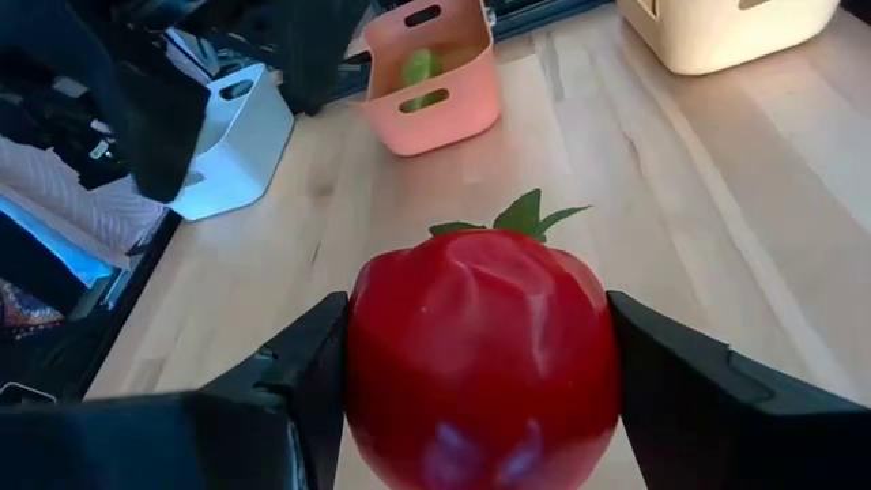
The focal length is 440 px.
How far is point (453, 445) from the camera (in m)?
0.08
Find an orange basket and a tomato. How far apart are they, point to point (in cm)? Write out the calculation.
Orange basket: pixel (442, 26), depth ≈ 53.1 cm
Tomato: pixel (485, 374), depth ≈ 7.6 cm
Difference across the image ≈ 28.5 cm
Depth difference = 53.1 − 7.6 = 45.5 cm
Straight-line distance = √(difference across the image² + depth difference²) = √(28.5² + 45.5²) = 53.7 cm
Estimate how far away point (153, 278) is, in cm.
50.1
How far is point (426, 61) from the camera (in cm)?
49.6
